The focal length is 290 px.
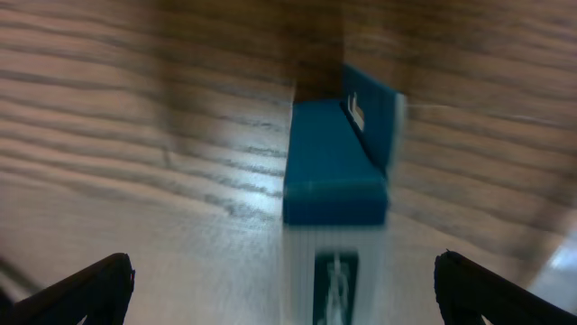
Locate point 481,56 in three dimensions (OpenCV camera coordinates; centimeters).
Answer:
(7.6, -4.2, 11.6)

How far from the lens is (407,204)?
143 millimetres

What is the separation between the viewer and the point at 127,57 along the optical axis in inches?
4.65

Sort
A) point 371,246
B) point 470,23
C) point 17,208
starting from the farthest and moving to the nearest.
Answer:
point 17,208
point 470,23
point 371,246

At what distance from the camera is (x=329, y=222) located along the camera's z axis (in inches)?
2.38

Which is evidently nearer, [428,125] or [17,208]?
[428,125]

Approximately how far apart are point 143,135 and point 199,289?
9.3 cm

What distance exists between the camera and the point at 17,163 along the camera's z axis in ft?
0.452

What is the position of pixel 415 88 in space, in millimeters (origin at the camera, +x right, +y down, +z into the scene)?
(52, -30, 121)

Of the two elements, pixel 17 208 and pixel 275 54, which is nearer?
pixel 275 54

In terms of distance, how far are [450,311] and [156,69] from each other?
0.136 m

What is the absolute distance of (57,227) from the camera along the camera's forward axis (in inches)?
5.98

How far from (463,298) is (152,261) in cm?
14.8

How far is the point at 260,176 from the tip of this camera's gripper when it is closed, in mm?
52

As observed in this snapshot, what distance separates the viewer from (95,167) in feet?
0.452

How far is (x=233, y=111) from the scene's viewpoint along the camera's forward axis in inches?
4.97

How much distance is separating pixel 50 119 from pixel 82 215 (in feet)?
0.164

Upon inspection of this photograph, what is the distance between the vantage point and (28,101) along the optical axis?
0.413ft

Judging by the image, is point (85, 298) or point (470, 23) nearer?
point (85, 298)

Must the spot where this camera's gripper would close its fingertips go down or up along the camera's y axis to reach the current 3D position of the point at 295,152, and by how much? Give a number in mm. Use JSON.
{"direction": "up", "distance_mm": 36}

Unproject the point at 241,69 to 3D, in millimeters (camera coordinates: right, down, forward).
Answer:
(-20, -38, 119)

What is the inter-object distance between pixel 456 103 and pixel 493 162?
0.035 meters

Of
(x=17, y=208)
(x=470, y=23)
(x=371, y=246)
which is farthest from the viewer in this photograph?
(x=17, y=208)

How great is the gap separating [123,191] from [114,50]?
66 mm

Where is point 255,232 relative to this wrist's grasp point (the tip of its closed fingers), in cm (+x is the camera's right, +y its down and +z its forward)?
(-1.7, 0.2, 5.5)

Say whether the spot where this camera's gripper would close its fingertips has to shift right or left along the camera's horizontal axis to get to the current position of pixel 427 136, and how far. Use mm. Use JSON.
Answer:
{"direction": "right", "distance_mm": 61}

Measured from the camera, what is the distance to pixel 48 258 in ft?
0.524
